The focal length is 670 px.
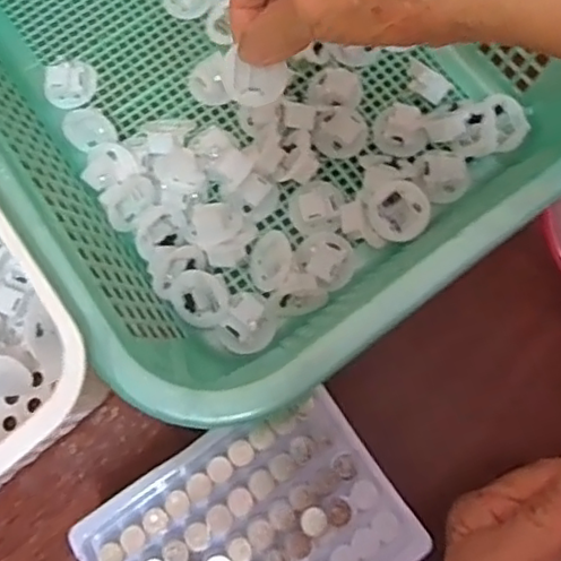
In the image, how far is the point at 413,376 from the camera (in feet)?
1.24

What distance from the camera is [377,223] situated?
14.68 inches

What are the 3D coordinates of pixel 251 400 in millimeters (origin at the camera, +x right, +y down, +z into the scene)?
(-12, 47, 282)

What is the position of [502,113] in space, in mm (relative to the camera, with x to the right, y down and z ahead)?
(128, -96, 377)

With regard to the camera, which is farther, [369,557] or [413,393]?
[413,393]

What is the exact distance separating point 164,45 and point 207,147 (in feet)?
0.28

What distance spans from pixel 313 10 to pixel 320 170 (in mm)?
144

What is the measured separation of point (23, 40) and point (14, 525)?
28.7 cm

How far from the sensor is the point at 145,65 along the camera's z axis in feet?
1.36

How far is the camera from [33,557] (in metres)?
0.37

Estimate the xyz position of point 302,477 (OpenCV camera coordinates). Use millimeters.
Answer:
(10, 87, 322)

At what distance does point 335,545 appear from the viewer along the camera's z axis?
12.62 inches

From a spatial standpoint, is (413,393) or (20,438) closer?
(20,438)

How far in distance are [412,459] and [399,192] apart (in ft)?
0.46

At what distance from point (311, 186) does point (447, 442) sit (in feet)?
0.52

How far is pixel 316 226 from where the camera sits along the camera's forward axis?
387 millimetres

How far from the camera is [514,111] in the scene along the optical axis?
375 millimetres

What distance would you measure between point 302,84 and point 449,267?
6.80 inches

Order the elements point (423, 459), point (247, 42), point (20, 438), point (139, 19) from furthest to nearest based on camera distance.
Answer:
point (139, 19) > point (423, 459) > point (247, 42) > point (20, 438)

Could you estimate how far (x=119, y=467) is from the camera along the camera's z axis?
1.232ft

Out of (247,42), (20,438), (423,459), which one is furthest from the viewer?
(423,459)

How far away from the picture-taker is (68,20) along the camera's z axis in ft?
1.41

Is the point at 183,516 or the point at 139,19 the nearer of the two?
the point at 183,516
